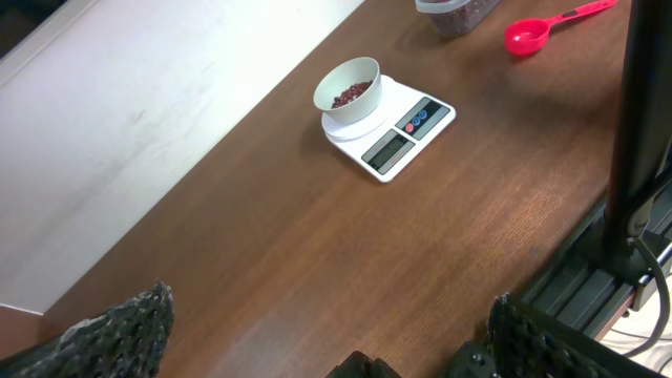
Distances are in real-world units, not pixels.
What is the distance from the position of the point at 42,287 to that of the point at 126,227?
221 mm

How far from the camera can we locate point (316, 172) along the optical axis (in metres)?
0.597

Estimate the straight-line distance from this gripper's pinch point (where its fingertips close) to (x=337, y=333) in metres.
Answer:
0.341

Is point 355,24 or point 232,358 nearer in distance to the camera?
point 232,358

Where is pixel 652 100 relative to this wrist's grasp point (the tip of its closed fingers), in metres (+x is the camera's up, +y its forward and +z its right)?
(0.080, 0.080, 0.165)

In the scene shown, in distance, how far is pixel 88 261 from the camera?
2.684 ft

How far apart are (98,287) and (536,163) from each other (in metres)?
0.877

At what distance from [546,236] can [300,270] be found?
0.310m

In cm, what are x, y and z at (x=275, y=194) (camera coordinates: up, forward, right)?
(-1.0, 62.1, -11.1)

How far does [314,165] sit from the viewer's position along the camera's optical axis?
0.613 meters

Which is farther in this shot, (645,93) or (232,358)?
(232,358)

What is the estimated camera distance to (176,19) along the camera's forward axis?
0.710 metres

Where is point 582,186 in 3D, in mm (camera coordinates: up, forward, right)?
(3, 363, 264)

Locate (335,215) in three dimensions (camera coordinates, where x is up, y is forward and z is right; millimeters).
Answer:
(-40, 517, -2)

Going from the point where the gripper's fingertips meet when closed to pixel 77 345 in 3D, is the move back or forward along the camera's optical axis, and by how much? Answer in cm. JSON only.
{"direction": "back", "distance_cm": 3.3}

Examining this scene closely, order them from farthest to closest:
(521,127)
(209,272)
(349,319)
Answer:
1. (209,272)
2. (521,127)
3. (349,319)

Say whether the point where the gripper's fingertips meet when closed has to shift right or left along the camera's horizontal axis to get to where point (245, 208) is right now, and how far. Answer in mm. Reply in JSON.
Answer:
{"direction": "left", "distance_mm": 172}

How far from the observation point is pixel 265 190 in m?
0.644

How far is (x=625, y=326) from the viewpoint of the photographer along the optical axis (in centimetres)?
29.0

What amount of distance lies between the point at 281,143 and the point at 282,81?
25.2 cm

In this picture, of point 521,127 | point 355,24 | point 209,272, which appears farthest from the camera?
point 355,24

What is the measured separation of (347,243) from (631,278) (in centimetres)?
30.3

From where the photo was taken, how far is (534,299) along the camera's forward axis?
0.311 metres

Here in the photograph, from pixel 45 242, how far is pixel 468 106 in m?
0.912

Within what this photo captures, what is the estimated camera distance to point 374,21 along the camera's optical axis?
817 millimetres

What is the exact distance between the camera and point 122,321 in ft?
0.242
